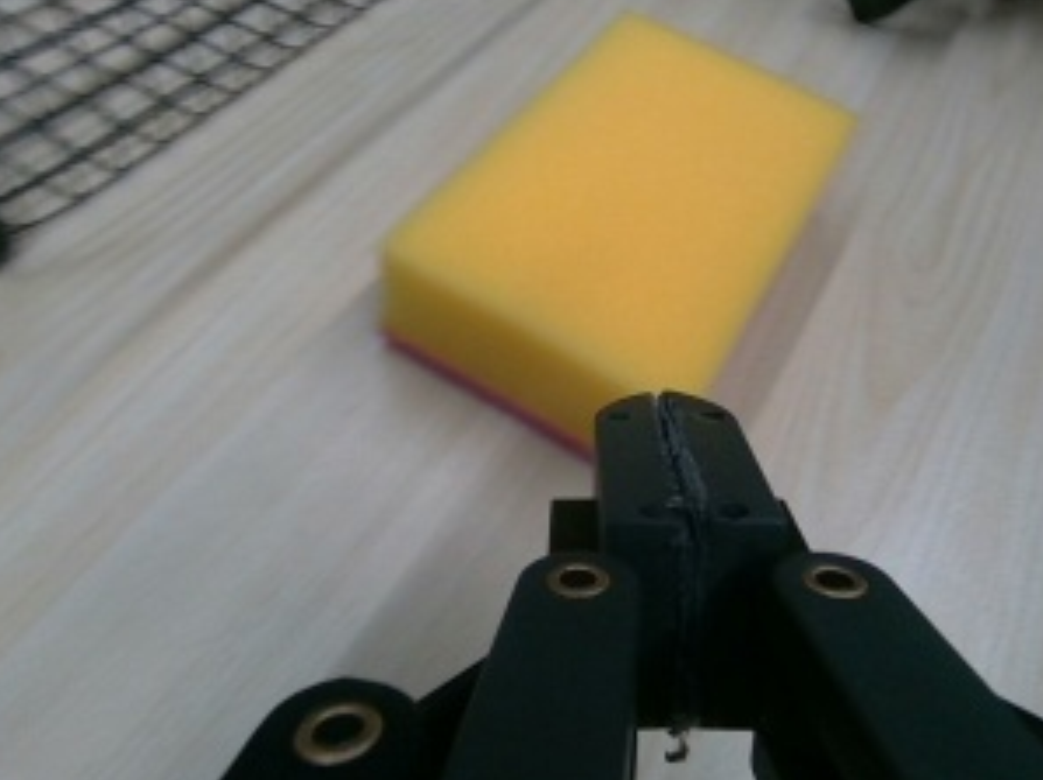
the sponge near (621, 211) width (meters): 0.068
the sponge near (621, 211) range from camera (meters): 0.165
